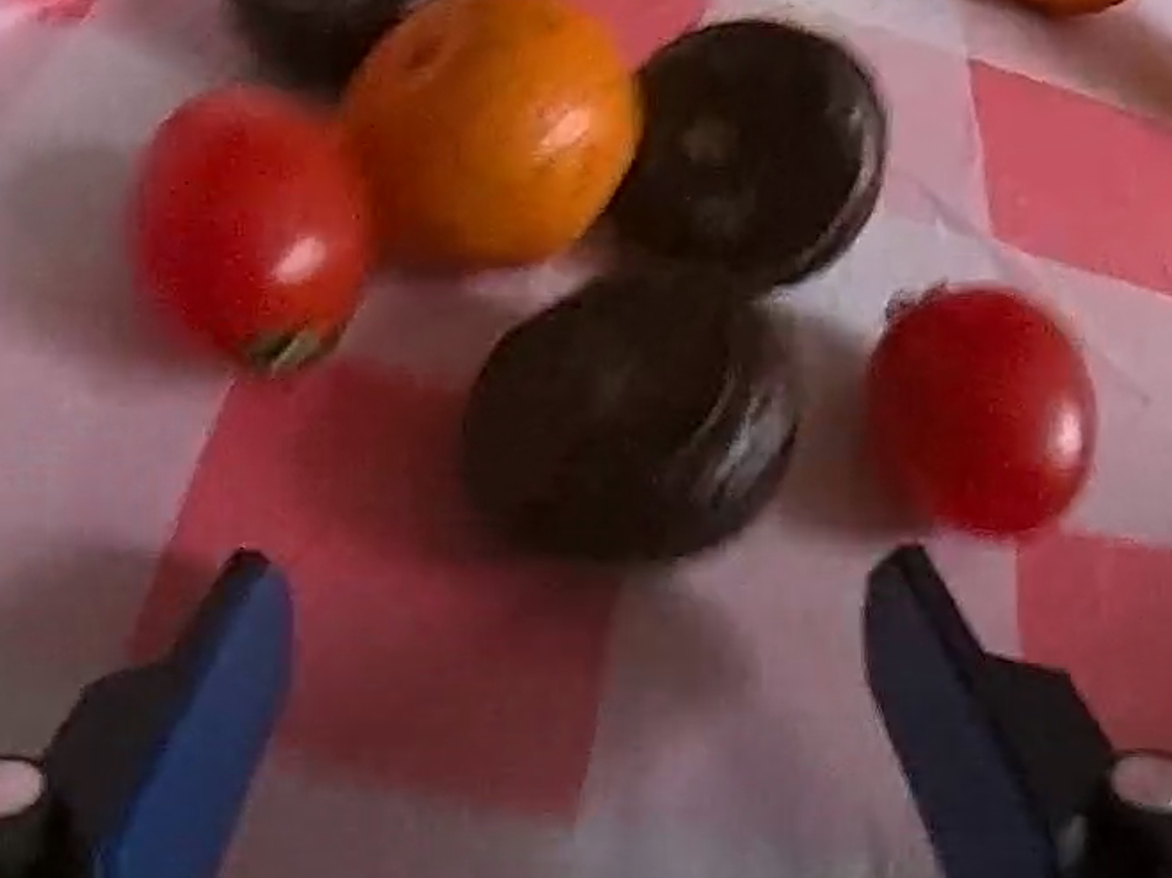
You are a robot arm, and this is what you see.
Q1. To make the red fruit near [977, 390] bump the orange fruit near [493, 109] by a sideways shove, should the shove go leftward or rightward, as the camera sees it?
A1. Leftward.

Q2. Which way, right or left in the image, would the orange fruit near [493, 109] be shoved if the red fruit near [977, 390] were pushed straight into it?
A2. Left.

